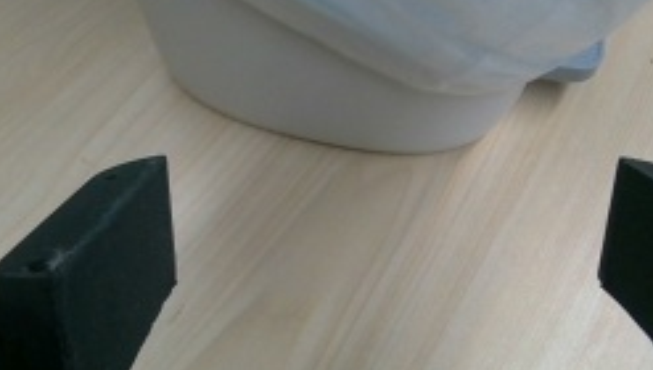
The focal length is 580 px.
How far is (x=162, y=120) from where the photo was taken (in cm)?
27.3

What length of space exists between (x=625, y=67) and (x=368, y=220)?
6.37 inches

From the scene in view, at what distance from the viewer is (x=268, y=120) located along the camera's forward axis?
258 millimetres

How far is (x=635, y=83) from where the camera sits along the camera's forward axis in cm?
28.6

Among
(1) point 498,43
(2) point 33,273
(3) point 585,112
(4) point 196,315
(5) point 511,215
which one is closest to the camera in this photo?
(2) point 33,273

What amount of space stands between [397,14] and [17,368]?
0.12 meters

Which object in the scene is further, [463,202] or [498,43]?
[463,202]

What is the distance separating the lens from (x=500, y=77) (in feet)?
0.62

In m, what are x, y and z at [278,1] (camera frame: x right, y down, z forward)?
(-0.014, -0.053, 0.163)

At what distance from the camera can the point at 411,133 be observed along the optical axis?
9.66 inches

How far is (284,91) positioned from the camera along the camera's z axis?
23.2 centimetres

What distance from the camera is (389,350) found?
0.742 ft

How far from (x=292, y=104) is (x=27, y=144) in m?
0.13

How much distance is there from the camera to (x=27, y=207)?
9.91 inches

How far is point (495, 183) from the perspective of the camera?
0.853 feet

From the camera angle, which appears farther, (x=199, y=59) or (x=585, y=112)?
(x=585, y=112)

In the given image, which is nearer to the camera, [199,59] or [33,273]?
[33,273]

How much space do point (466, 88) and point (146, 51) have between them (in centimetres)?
17.5

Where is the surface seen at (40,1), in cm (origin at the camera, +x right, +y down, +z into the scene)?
(-15.6, -10.0, 31.0)

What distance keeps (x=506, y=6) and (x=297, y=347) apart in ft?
0.48

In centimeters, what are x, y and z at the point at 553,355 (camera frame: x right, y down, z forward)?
(8.9, 6.6, 22.6)

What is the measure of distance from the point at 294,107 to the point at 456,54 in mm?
88

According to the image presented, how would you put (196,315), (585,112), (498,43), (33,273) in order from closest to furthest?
(33,273), (498,43), (196,315), (585,112)
